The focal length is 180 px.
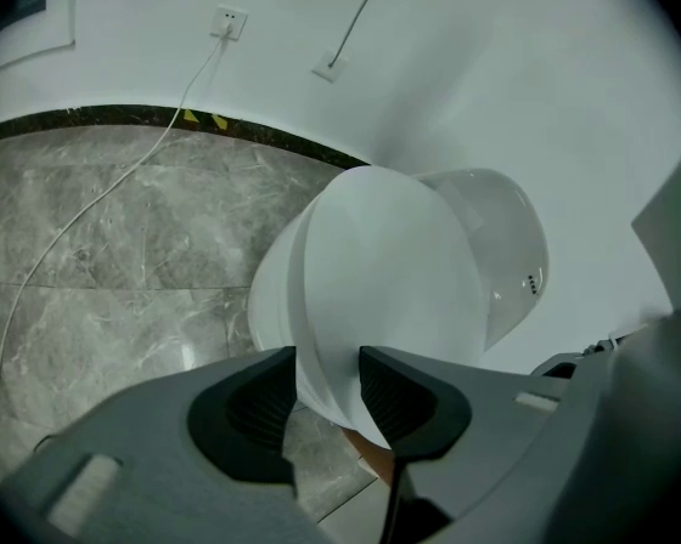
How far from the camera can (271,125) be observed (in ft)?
1.89

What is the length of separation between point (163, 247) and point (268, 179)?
445mm

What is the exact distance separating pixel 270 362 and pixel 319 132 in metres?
0.90

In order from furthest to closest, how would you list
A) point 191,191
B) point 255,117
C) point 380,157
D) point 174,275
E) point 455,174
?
point 380,157
point 255,117
point 191,191
point 174,275
point 455,174

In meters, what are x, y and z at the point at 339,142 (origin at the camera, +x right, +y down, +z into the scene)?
(0.001, -0.617, 0.756)

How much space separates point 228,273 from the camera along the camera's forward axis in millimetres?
487

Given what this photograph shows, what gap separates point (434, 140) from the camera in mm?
735

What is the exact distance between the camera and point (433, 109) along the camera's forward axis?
0.61 metres

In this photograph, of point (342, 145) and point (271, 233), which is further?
point (342, 145)

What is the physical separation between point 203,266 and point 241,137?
0.56 meters

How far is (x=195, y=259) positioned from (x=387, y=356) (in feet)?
1.86

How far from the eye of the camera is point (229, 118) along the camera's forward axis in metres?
0.48

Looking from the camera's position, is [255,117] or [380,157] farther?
[380,157]

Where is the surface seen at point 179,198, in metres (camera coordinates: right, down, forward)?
(-0.506, -0.226, 0.433)

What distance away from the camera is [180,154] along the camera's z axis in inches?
17.37

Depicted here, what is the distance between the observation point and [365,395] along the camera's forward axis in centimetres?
9.6

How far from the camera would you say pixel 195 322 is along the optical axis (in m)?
0.41

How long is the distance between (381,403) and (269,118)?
87.2 cm

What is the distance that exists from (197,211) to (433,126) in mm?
1074

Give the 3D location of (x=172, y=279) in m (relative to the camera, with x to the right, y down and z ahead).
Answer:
(-0.456, 0.028, 0.390)

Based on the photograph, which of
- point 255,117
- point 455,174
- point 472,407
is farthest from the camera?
point 255,117

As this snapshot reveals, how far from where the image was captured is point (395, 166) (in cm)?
95.2

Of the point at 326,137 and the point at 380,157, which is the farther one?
the point at 380,157
